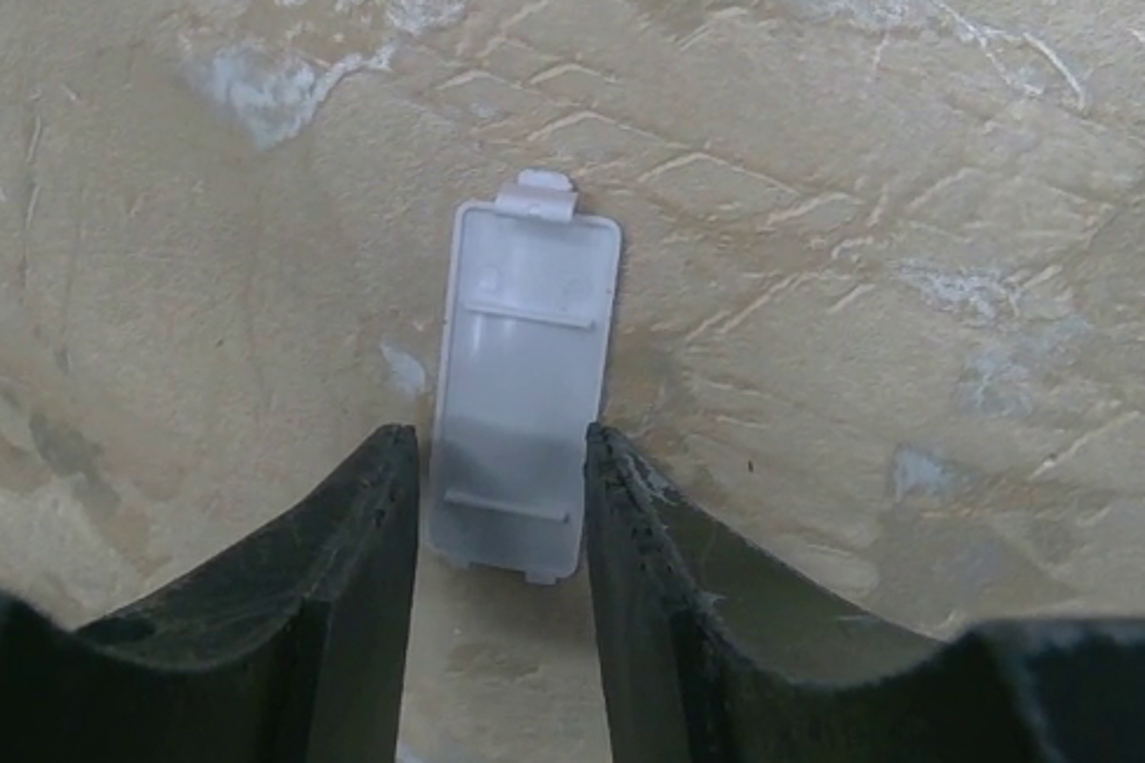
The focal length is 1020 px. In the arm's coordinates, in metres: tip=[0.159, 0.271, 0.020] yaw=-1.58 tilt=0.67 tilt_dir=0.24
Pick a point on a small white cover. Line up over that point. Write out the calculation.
Small white cover: at (533, 278)
Spot straight below the gripper: (508, 442)
Error right in the picture ≈ 0.004 m
Error up in the picture ≈ 0.026 m
Picture right, in the arm's axes = (cos(yaw), sin(yaw)) = (cos(-1.58), sin(-1.58)) = (-0.009, -1.000)
Picture up, in the arm's axes = (-sin(yaw), cos(yaw)) = (1.000, -0.009)
Move = error right × picture right + error up × picture up = 0.004 × (-0.009, -1.000) + 0.026 × (1.000, -0.009) = (0.026, -0.004) m
Goal = tip + move = (0.159, 0.271) + (0.026, -0.004) = (0.185, 0.267) m
Length of the move = √(0.026² + (-0.004)²) = 0.026 m
Lined up already (within 0.02 m)? 0.026 ≥ 0.02, so no
